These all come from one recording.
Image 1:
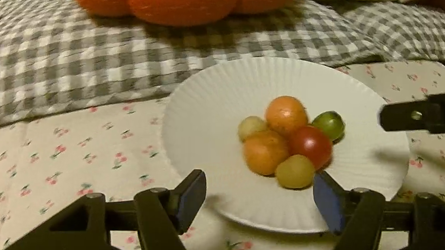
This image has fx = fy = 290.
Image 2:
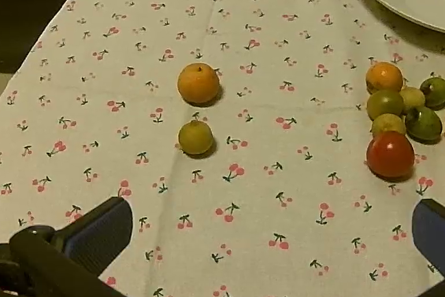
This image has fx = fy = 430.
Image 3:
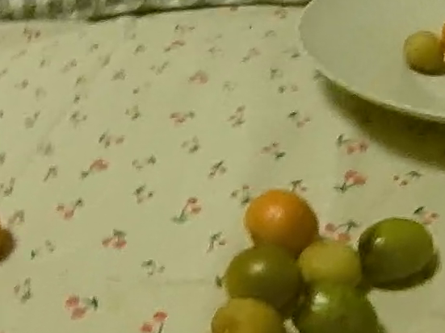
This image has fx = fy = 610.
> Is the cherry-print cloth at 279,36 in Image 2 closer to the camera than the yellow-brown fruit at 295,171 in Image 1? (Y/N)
N
